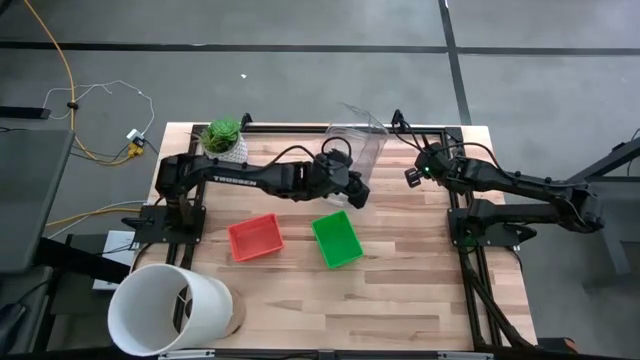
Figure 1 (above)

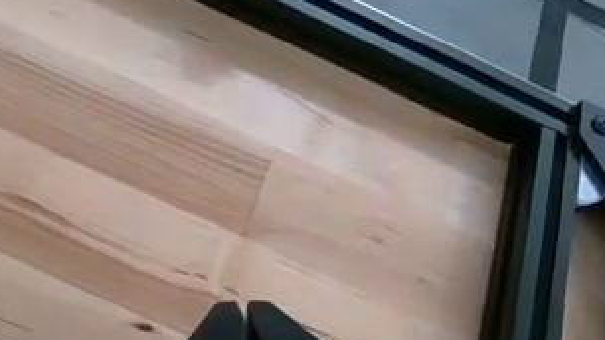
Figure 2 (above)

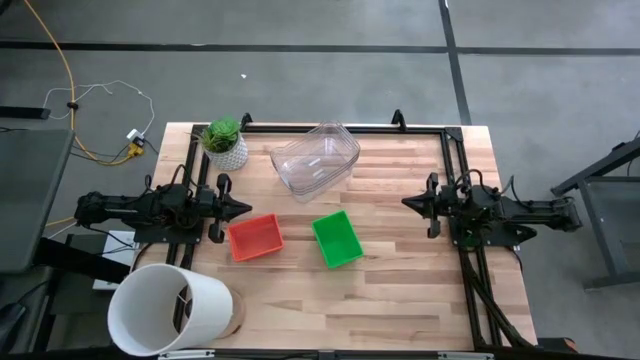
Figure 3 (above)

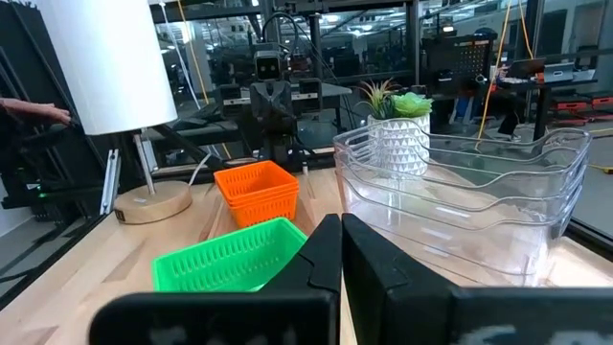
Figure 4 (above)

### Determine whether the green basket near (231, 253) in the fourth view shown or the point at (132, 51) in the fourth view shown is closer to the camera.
The green basket near (231, 253) in the fourth view shown.

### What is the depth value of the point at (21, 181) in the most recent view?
Roughly 0.713 metres.

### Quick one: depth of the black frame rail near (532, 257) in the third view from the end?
Roughly 0.280 metres.

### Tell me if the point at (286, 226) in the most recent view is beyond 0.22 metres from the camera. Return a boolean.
True

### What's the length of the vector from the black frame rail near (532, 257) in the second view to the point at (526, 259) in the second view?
Roughly 0.003 metres.

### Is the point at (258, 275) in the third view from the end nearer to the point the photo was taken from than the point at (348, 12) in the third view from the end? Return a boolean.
True

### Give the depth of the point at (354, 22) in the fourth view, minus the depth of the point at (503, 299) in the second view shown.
3.421 metres.

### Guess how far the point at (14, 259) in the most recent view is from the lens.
Roughly 2.334 metres.

